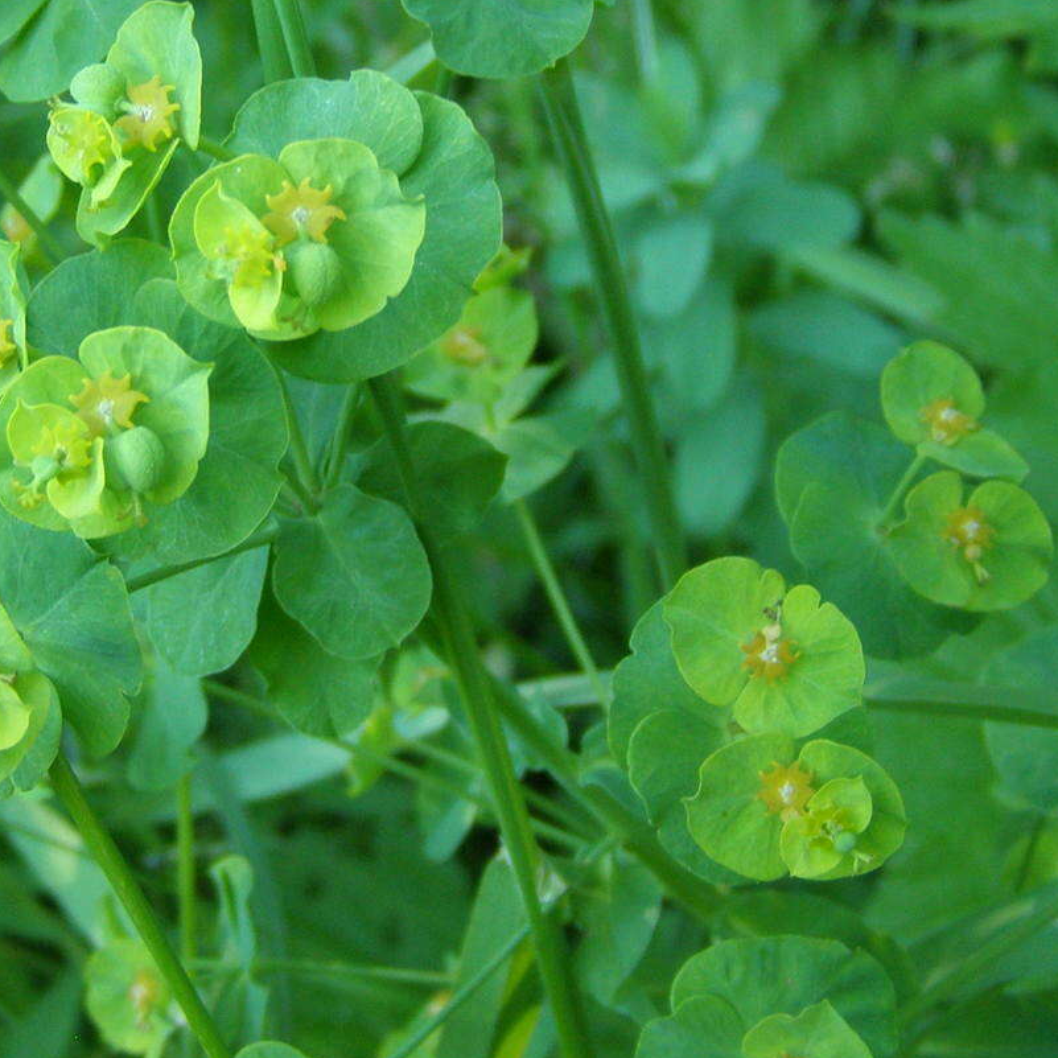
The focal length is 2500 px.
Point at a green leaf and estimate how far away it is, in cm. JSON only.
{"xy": [465, 1], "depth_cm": 20.0}
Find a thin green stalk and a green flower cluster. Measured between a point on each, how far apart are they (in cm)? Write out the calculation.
Thin green stalk: pixel (514, 826), depth: about 20.3 cm
Green flower cluster: pixel (777, 725), depth: about 20.1 cm
Gap across the image: about 2.3 cm
Depth gap = 20.3 - 20.1 = 0.2 cm
Total distance = sqrt(gap across the image^2 + depth gap^2) = sqrt(2.3^2 + 0.2^2) = 2.3 cm
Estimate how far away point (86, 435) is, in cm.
18.3
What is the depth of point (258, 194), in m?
0.187
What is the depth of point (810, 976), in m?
0.206
